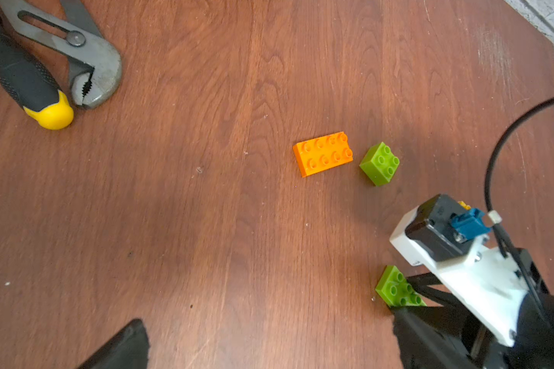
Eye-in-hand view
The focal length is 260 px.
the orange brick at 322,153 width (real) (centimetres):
3.2
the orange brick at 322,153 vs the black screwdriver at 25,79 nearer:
black screwdriver
